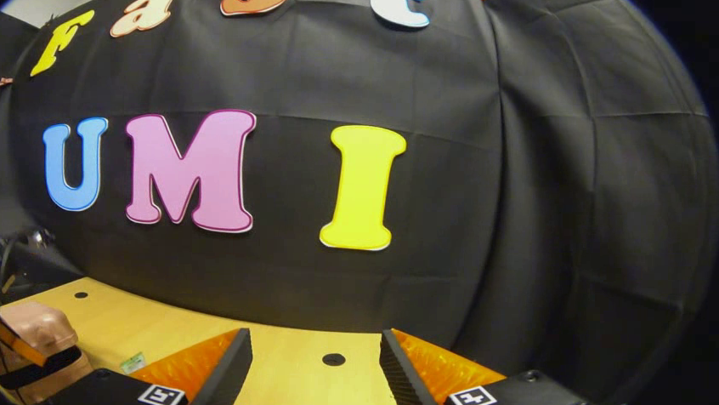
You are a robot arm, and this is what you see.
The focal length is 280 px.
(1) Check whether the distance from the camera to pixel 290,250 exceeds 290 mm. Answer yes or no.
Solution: yes
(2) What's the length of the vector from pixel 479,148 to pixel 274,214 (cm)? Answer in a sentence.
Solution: Pixel 479,148 and pixel 274,214 sit about 52.9 cm from each other.
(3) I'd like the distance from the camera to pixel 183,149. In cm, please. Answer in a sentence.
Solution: Pixel 183,149 lies at roughly 51.6 cm from the camera.
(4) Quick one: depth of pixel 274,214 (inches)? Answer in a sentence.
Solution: The camera is separated from pixel 274,214 by 22.5 in.
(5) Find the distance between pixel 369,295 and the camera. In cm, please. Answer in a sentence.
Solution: Looking through the camera, pixel 369,295 is about 63.8 cm away.
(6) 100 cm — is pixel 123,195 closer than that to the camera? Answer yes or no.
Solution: yes
